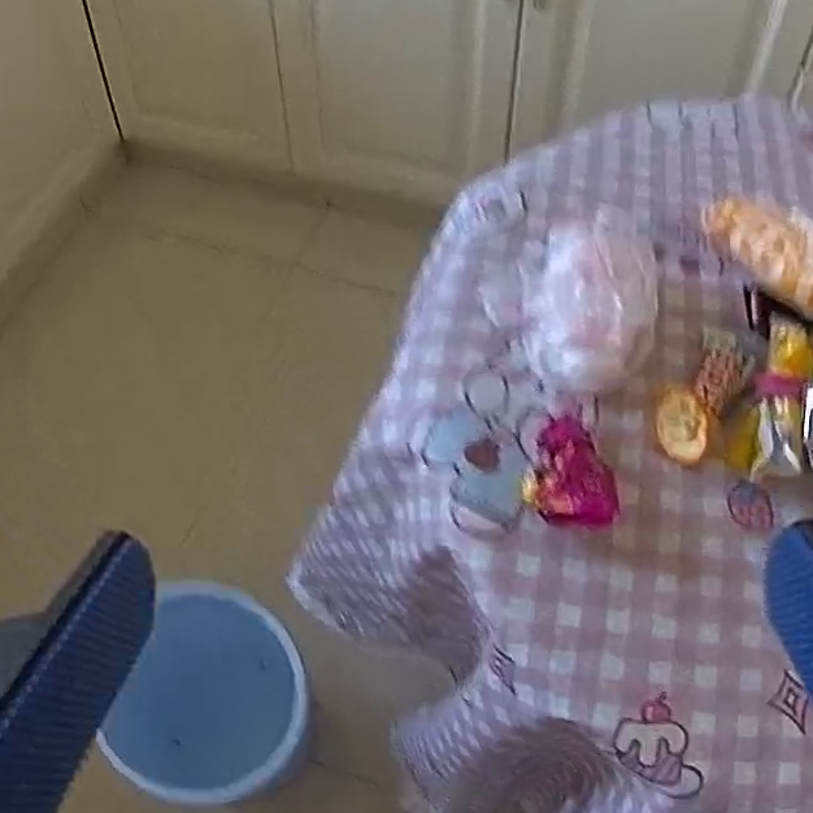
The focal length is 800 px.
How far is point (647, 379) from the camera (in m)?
0.46
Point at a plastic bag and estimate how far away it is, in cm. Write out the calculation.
Location: (590, 305)
Opposite edges: (527, 290), (655, 312)
Size in pixels = sqrt((655 - 527)^2 + (312 - 290)^2) = 130 px
True size ≈ 7.6 cm
Depth = focal length * true size / size in pixels = 800 * 7.6 / 130 = 46.8 cm
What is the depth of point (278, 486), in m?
1.16
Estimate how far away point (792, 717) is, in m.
0.33
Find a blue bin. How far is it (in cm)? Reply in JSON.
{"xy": [207, 721], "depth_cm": 89.1}
